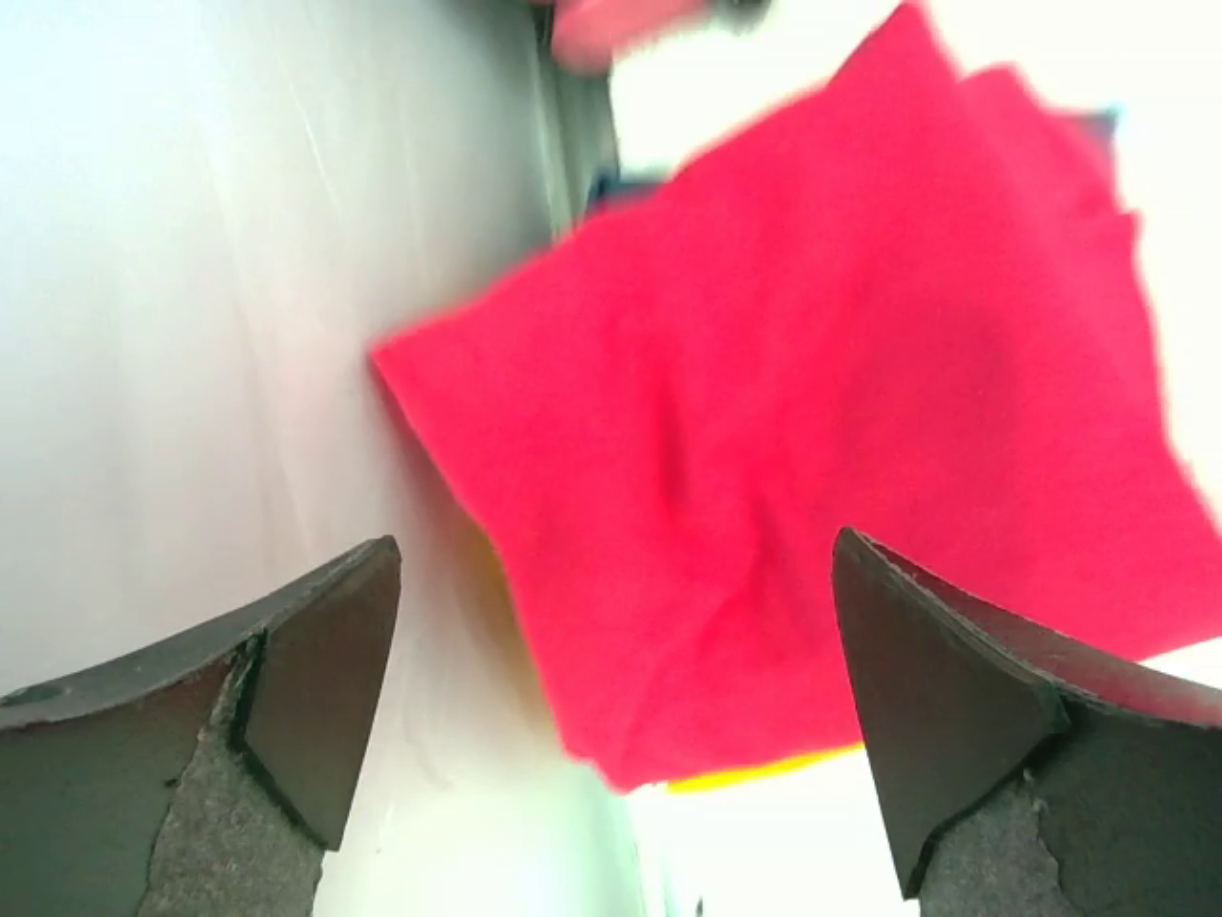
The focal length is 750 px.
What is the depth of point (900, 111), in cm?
23.1
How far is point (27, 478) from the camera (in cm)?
13.2
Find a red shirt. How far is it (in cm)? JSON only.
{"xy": [821, 440], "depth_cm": 25.2}
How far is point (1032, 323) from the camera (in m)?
0.226
